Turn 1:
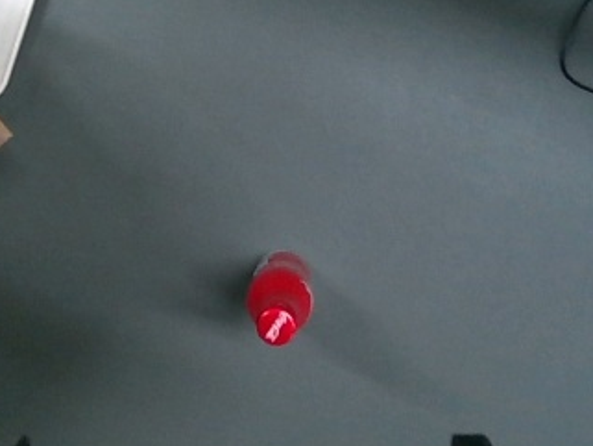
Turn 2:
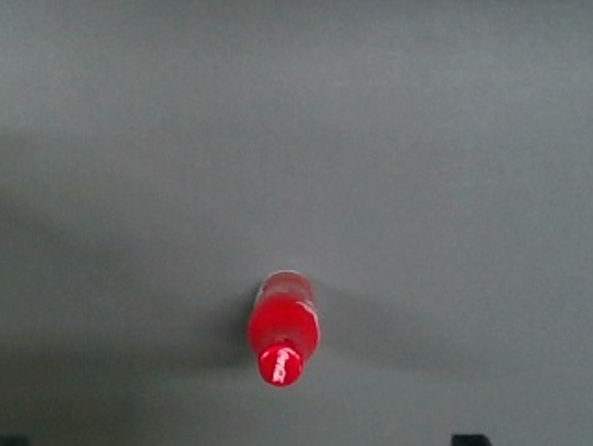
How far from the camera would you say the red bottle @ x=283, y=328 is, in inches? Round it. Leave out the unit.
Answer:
19
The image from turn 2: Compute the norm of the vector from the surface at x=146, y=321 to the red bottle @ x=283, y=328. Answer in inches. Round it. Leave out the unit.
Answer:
8
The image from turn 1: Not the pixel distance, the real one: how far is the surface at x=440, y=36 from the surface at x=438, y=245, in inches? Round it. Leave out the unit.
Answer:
8
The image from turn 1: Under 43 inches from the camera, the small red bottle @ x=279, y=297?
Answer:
yes
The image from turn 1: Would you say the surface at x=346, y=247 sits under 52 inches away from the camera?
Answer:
yes
